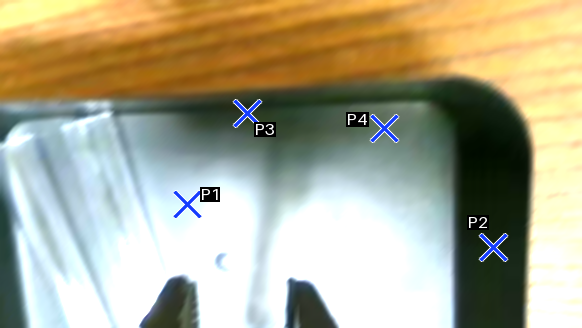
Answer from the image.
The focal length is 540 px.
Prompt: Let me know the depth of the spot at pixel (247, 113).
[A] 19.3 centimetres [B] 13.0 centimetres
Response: A

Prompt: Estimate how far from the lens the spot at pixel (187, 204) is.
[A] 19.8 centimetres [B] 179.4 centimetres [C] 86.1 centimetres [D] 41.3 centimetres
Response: A

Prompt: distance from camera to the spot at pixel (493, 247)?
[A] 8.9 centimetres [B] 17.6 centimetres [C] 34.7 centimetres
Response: B

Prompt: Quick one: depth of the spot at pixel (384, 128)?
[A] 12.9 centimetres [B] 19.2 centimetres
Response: B

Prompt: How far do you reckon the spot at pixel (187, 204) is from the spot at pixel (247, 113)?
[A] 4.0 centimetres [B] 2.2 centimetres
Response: A

